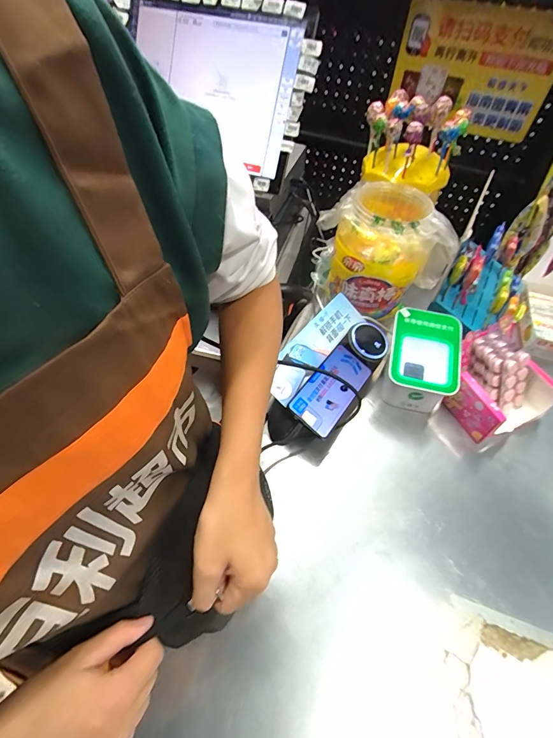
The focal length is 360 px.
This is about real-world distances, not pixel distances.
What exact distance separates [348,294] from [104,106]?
494mm

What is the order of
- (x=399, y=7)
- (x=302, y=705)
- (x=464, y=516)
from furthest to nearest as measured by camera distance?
(x=399, y=7) → (x=464, y=516) → (x=302, y=705)

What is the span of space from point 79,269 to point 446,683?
0.521 meters

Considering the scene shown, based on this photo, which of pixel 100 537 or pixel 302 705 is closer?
pixel 100 537

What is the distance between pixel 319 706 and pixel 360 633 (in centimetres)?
7.9

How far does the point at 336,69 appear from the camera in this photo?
85.4 centimetres

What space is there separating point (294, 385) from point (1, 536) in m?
0.397

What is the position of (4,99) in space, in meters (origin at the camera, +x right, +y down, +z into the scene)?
(-0.113, -0.112, 0.150)

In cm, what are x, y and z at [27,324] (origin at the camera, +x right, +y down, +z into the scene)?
(-11.5, -2.0, 16.5)

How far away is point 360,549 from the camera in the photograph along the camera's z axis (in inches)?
18.21

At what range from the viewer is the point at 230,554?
0.276 meters

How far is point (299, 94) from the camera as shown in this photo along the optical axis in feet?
1.946

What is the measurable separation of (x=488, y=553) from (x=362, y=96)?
0.966 meters

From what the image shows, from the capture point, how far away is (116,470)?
234 millimetres

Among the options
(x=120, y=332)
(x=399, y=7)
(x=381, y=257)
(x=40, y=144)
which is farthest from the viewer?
(x=399, y=7)

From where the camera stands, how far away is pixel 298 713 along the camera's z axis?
365 mm

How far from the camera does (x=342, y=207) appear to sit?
0.576m

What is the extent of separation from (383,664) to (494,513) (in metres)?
0.242

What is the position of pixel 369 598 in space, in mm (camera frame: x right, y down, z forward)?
(112, 275, 430)

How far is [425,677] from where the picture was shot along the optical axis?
1.274ft

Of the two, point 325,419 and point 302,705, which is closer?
point 302,705

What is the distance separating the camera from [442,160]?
63.8cm
